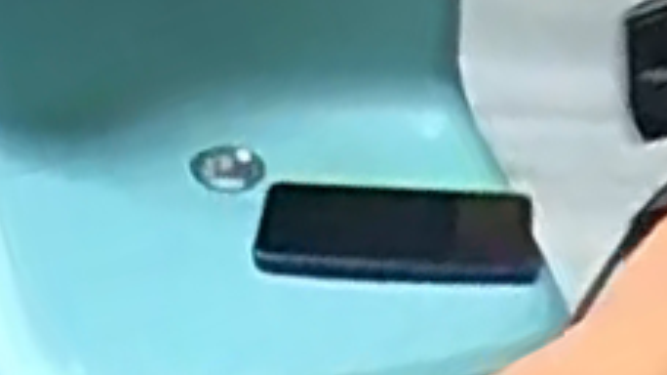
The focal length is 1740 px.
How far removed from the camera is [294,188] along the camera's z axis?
3.355ft

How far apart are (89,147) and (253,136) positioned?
100 millimetres

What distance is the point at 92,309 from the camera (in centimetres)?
113.0

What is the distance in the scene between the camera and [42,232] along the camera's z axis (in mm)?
1079

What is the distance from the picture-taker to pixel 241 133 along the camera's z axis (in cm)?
107.5

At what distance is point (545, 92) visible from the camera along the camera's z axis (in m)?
2.02

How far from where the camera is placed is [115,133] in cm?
105.1

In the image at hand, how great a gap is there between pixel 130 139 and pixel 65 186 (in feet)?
0.16

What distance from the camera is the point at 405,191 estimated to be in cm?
101.7

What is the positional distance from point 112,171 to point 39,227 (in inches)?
2.25

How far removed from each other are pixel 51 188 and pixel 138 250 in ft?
0.28

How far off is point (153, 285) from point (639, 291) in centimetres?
80.0

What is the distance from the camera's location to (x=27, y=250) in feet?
3.55

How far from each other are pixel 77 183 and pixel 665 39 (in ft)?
2.43

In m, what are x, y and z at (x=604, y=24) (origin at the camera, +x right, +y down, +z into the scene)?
(0.326, -0.196, 2.099)

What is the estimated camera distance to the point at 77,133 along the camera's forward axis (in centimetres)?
106.2

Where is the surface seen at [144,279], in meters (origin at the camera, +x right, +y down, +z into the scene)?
(-0.123, 0.060, 1.138)

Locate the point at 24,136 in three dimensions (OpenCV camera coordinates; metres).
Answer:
(-0.186, -0.031, 1.046)
